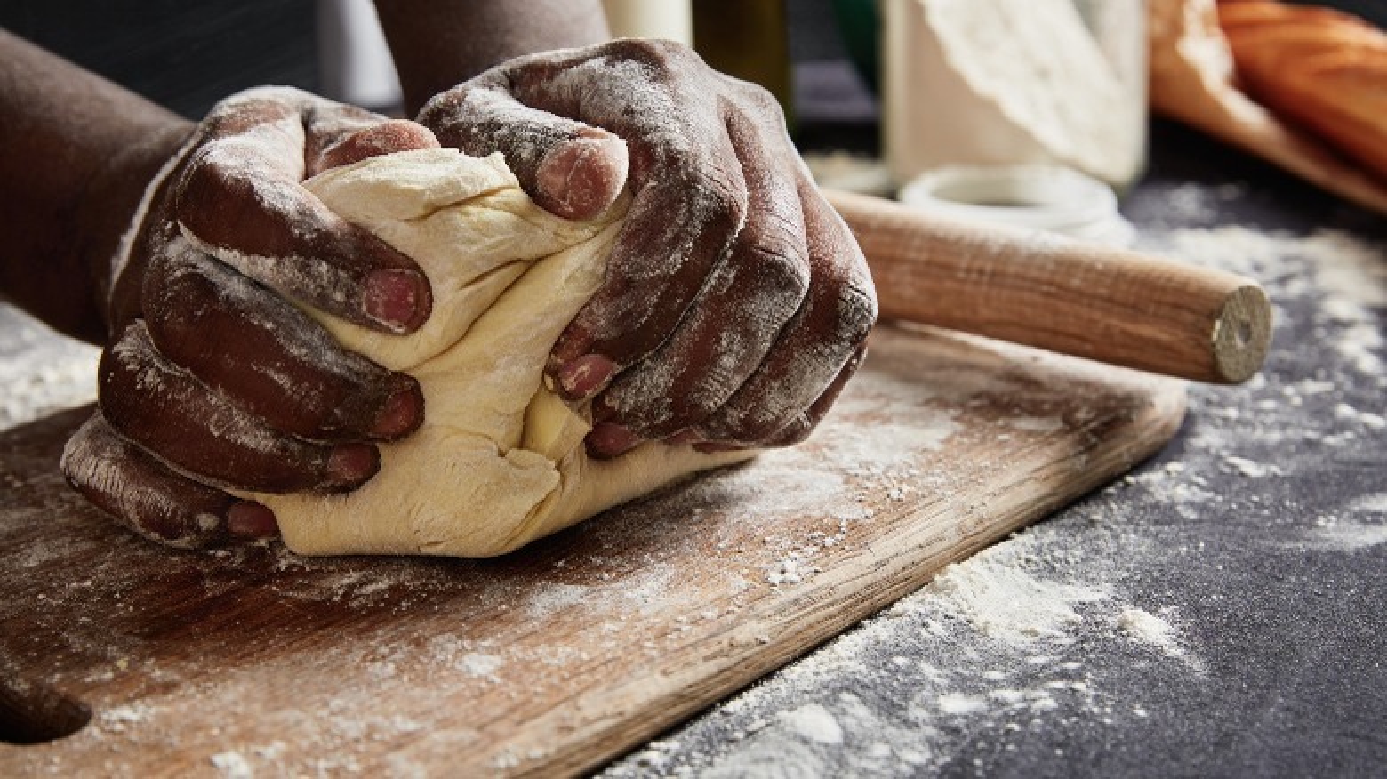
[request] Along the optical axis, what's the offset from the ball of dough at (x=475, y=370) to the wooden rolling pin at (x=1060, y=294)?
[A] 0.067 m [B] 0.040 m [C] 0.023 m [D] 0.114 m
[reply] [D]
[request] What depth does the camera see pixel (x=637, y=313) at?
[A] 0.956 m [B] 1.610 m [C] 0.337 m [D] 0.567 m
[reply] [D]
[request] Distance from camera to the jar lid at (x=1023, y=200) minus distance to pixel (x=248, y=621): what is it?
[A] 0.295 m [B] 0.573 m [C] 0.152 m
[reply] [A]
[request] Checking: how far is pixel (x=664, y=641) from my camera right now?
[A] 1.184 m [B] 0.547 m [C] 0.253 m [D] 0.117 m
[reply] [B]
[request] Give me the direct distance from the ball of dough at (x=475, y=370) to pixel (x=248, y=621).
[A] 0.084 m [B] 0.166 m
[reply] [A]
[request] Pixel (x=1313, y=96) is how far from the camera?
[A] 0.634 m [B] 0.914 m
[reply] [B]
